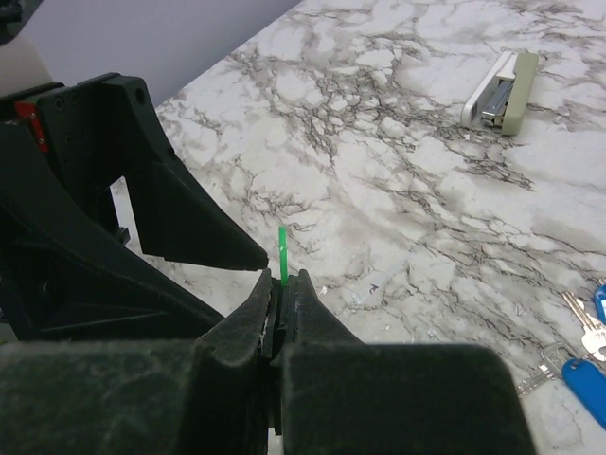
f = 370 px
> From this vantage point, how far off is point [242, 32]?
around 70.3 cm
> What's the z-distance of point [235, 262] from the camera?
around 21.3 cm
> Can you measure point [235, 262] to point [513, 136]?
around 31.8 cm
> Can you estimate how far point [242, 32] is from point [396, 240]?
around 56.2 cm
